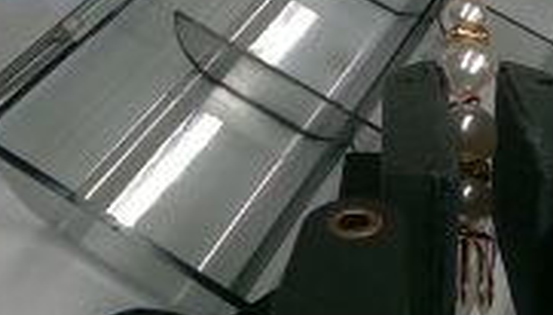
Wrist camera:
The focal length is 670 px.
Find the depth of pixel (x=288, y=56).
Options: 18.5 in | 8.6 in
8.6 in
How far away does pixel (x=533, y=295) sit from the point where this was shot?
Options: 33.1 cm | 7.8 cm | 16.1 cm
7.8 cm
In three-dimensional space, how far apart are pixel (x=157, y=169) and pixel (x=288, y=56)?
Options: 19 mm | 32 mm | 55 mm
55 mm
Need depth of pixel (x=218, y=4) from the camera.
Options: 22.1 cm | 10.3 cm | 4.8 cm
22.1 cm
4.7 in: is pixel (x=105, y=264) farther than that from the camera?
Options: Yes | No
Yes
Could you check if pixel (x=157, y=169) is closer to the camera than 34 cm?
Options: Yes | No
Yes
